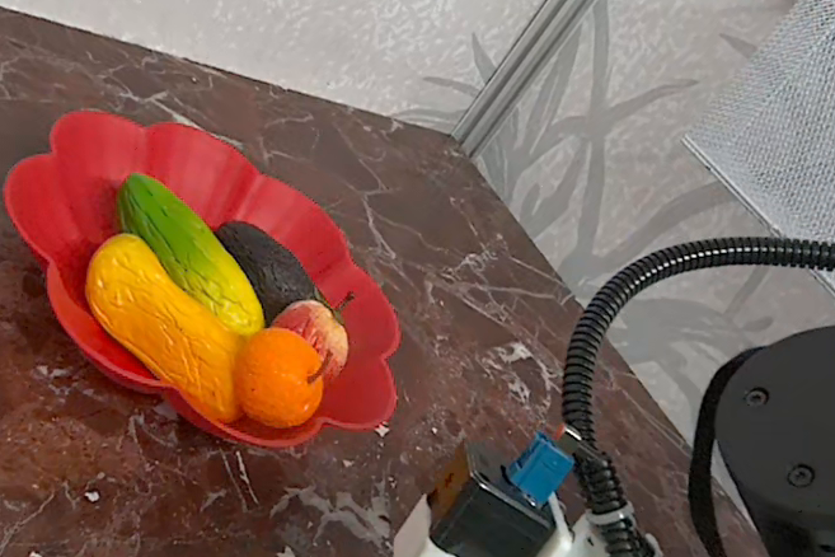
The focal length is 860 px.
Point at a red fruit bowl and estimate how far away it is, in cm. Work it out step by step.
Pixel: (59, 188)
Edge pixels: (22, 161), (392, 412)
Size in pixels = sqrt((392 - 22)^2 + (412 - 161)^2) = 447 px
Real size: about 24.7 cm
Depth = focal length * real size / size in pixels = 860 * 24.7 / 447 = 47.5 cm
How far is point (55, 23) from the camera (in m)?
0.697
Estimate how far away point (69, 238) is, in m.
0.501
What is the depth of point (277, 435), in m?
0.450
